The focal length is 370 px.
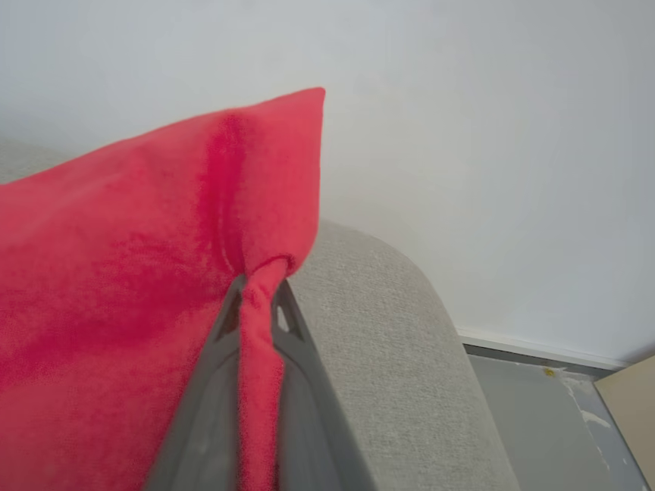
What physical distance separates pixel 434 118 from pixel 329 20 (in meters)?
0.132

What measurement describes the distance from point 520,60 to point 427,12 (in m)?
0.097

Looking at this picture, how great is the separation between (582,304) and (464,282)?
25.2cm

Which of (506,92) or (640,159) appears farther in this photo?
(640,159)

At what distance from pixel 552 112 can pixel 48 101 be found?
461 millimetres

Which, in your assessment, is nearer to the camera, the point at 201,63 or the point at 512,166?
the point at 201,63

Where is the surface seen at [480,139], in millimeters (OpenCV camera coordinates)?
(147, -103, 393)

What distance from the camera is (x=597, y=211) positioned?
0.488 m

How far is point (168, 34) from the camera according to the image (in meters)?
0.289

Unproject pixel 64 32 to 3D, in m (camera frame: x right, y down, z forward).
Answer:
(-0.206, -0.169, 0.273)

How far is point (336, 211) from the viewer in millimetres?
426

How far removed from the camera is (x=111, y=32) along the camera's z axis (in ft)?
0.918

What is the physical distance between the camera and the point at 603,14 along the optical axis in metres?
0.335

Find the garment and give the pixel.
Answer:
(14, 314)

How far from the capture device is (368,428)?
18.4 cm

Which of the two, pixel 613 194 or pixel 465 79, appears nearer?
pixel 465 79

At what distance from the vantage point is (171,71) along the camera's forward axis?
30.6 cm

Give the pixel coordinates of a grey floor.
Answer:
(553, 429)

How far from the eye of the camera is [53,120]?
31.3 cm
